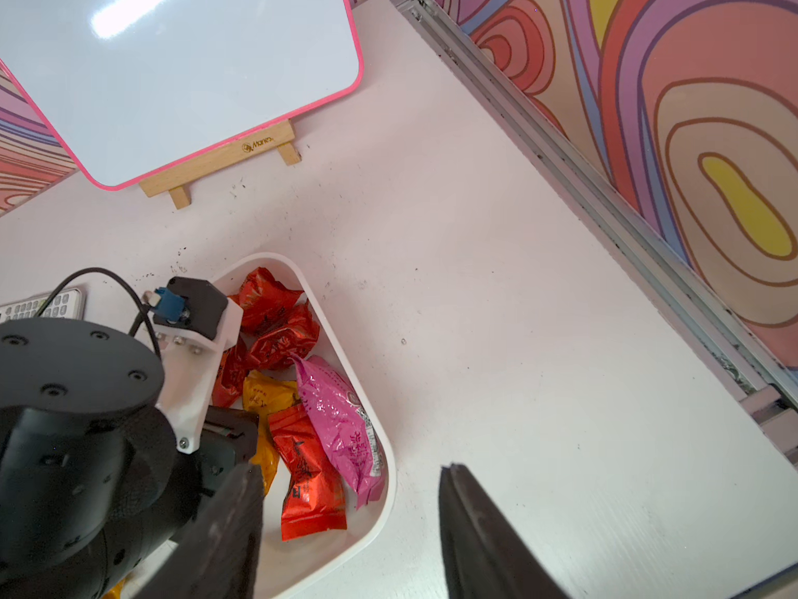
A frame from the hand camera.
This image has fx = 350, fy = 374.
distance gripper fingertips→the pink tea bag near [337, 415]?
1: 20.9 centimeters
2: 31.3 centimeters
1
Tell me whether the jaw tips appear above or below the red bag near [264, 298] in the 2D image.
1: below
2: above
1
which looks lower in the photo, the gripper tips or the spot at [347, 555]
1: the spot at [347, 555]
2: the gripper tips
1
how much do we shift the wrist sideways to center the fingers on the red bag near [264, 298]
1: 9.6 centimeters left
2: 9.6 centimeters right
1
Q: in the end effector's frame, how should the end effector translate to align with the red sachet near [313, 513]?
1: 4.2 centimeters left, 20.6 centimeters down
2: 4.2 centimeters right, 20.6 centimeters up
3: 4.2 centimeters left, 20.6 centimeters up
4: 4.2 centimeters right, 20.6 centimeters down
1
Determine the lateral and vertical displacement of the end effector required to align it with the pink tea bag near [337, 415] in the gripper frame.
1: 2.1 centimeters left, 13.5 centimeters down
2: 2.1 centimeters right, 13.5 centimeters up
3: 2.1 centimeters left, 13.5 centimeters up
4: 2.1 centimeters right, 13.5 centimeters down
1
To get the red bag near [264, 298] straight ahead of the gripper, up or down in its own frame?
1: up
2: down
2
